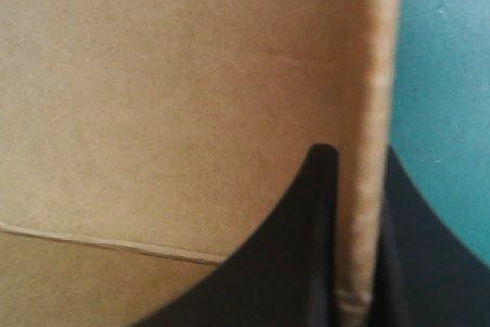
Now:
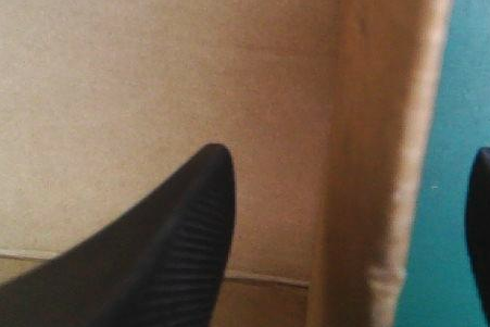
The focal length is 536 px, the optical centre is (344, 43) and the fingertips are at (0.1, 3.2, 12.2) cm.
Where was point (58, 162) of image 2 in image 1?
[98, 155]
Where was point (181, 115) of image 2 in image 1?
[208, 114]
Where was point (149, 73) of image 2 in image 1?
[177, 74]
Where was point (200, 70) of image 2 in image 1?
[224, 72]
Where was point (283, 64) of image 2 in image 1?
[301, 68]
